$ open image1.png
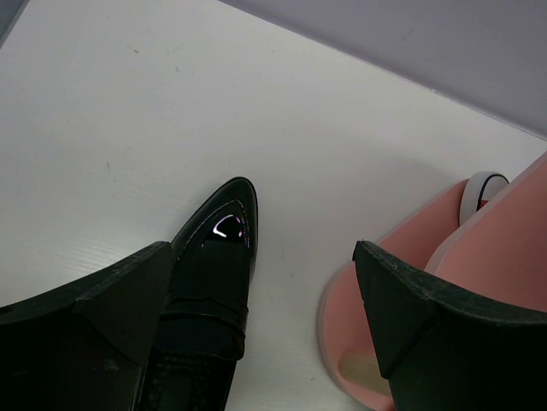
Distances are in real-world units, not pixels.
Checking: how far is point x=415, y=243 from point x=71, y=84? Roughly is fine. The distance is about 460 mm.
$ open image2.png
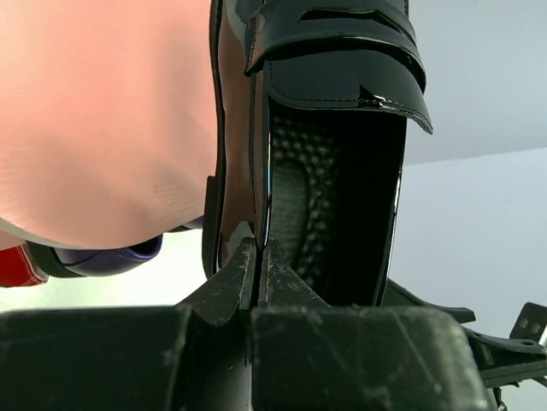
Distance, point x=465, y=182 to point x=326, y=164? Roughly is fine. About 684 mm apart.
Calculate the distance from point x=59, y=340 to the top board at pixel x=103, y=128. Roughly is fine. Straight line: 177 mm.
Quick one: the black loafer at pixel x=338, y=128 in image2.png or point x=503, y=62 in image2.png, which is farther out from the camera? I'd go with point x=503, y=62 in image2.png.
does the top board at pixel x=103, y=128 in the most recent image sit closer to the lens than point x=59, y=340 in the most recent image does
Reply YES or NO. NO.
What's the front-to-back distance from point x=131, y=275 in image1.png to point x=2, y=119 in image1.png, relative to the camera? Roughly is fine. Around 239 mm deeper.
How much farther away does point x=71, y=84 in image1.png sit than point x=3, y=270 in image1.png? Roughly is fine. Roughly 65 mm.
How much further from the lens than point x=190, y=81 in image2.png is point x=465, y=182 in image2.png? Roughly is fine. Roughly 497 mm farther from the camera.
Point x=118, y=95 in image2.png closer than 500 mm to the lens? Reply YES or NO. YES.
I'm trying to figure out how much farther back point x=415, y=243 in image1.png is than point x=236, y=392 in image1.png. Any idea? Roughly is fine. My estimate is 95 mm.
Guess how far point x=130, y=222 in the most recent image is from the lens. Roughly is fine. About 194 mm.
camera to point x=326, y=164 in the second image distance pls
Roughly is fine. The depth is 188 mm.
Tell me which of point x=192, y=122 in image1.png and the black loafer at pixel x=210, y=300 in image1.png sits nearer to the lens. It looks like the black loafer at pixel x=210, y=300 in image1.png is nearer.
